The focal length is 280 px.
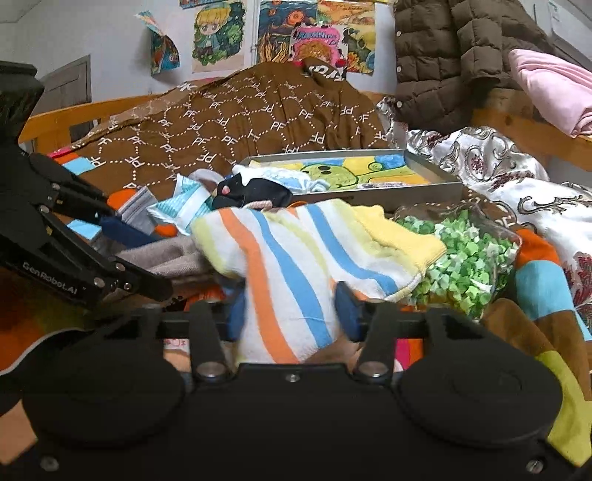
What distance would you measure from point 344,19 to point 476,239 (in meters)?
1.41

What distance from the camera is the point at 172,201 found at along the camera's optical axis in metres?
0.28

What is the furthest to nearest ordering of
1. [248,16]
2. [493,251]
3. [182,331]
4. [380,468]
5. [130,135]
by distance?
[248,16], [130,135], [493,251], [182,331], [380,468]

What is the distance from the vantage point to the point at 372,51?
1.18m

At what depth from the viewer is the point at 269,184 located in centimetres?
37.3

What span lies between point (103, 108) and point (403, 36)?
3.838 feet

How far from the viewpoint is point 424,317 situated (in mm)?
82

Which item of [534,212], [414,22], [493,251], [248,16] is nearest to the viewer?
[493,251]

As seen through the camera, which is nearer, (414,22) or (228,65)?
(414,22)

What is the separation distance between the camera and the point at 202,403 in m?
0.04

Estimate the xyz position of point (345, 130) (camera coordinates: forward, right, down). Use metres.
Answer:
(0.689, 0.103, -0.294)

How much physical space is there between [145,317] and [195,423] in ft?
0.17

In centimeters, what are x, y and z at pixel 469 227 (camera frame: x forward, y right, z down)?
(27.0, 18.4, -1.4)

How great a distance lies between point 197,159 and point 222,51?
107.4cm

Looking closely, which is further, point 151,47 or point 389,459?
point 151,47

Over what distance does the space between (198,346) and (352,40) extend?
1.54 m

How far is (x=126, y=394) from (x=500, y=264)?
302 mm

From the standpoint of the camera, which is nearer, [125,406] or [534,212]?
[125,406]

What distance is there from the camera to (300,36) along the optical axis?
1126 millimetres

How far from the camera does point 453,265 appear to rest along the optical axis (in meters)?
0.23

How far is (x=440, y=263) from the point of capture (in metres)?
0.24

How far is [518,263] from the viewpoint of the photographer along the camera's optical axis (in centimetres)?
23.2

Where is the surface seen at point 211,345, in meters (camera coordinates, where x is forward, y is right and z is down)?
(0.066, -0.025, 0.028)
